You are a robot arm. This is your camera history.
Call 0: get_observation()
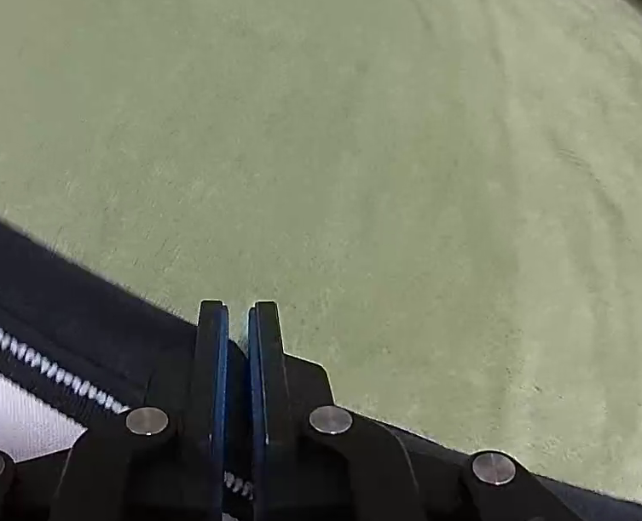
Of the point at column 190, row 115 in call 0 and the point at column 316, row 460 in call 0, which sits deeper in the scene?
Depth comparison of the point at column 190, row 115 in call 0 and the point at column 316, row 460 in call 0: the farther is the point at column 190, row 115 in call 0.
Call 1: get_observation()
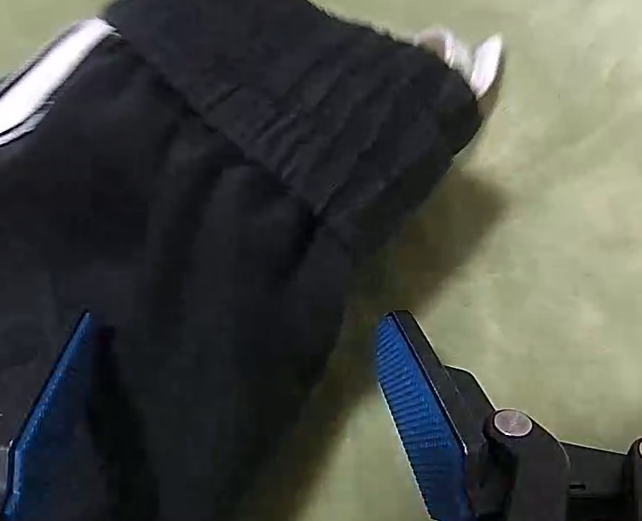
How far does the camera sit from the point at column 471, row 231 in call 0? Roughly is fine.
Seen from the camera, the point at column 471, row 231 in call 0 lies at a depth of 172mm.
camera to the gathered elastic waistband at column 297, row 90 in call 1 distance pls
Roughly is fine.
Looking through the camera, the gathered elastic waistband at column 297, row 90 in call 1 is about 131mm away.
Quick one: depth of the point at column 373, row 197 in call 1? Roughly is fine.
The camera sees the point at column 373, row 197 in call 1 at a depth of 120mm.
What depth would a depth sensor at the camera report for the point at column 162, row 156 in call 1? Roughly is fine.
Seen from the camera, the point at column 162, row 156 in call 1 lies at a depth of 136mm.
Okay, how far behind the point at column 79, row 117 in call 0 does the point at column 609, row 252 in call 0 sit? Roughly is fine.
The range offset of the point at column 609, row 252 in call 0 beyond the point at column 79, row 117 in call 0 is 39mm.
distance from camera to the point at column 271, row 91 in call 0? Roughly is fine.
As far as I can tell, the point at column 271, row 91 in call 0 is 178mm from the camera.
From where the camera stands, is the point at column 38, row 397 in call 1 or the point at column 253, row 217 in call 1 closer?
Between the point at column 253, row 217 in call 1 and the point at column 38, row 397 in call 1, the nearer to the camera turns out to be the point at column 38, row 397 in call 1.
